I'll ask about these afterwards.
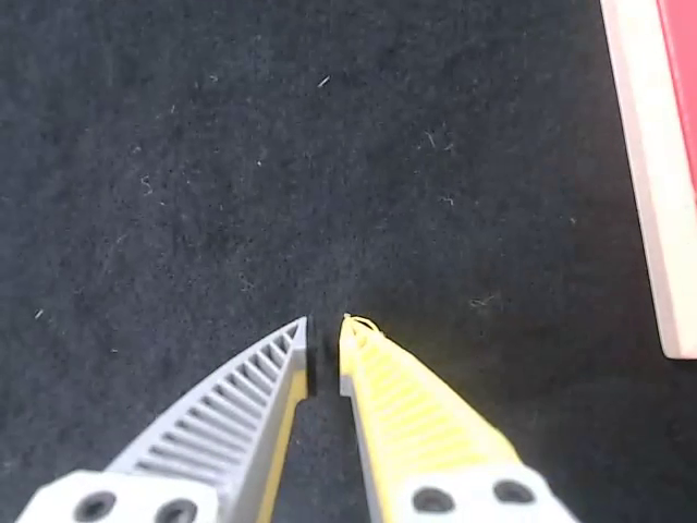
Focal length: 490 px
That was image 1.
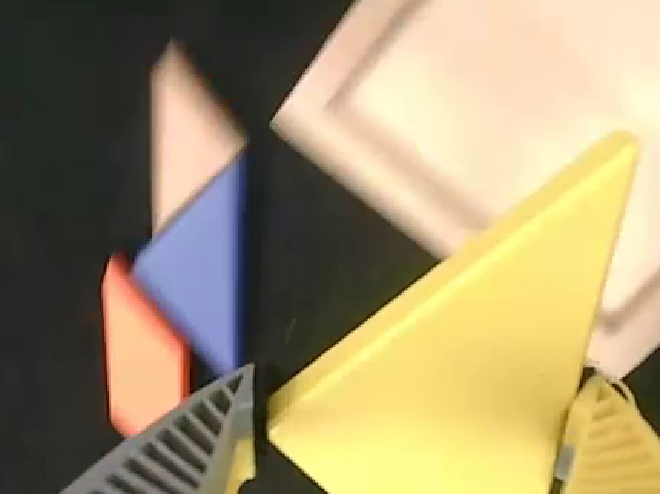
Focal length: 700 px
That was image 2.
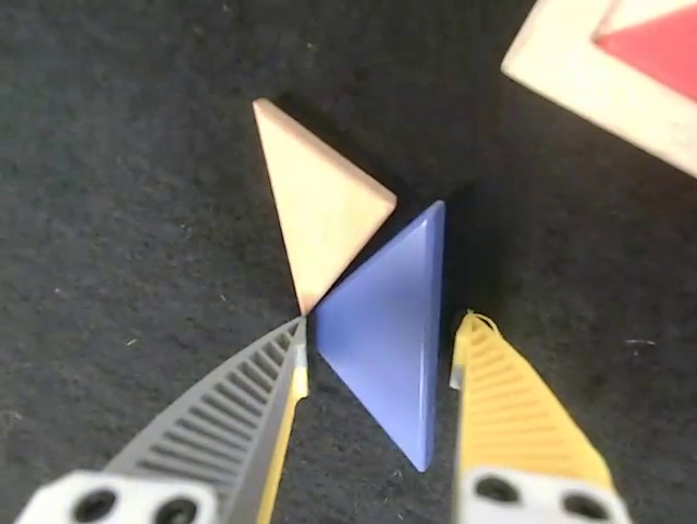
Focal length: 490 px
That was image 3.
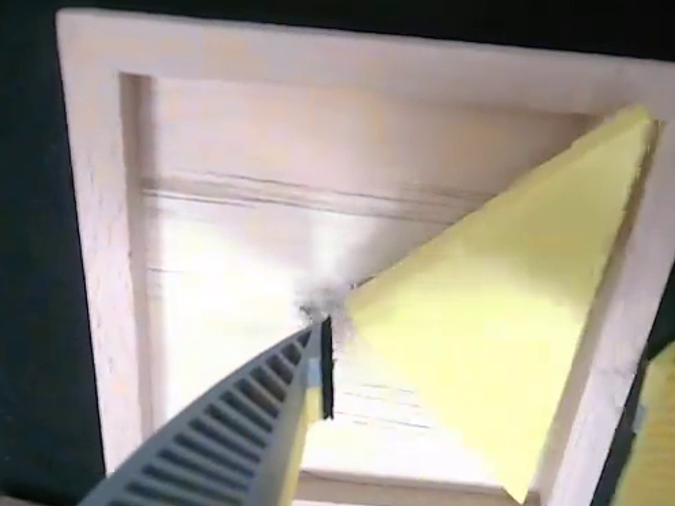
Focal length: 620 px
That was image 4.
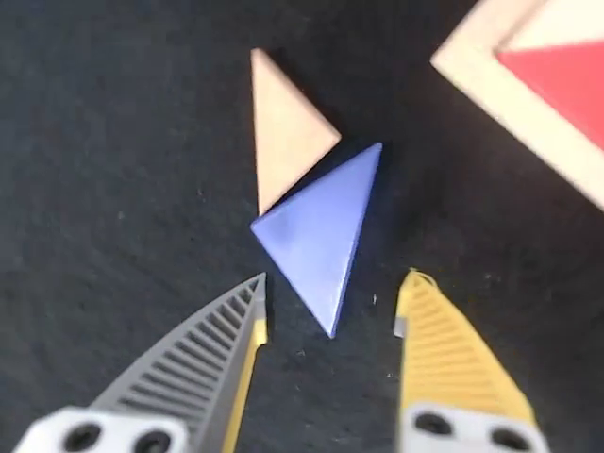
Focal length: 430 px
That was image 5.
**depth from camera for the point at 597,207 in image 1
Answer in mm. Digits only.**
135

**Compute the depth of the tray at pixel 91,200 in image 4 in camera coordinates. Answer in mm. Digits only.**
129

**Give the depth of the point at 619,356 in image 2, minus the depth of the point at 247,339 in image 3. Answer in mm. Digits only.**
69

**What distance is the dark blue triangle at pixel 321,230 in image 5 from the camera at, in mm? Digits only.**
139

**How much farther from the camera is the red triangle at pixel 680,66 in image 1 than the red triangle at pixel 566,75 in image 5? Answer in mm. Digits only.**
23

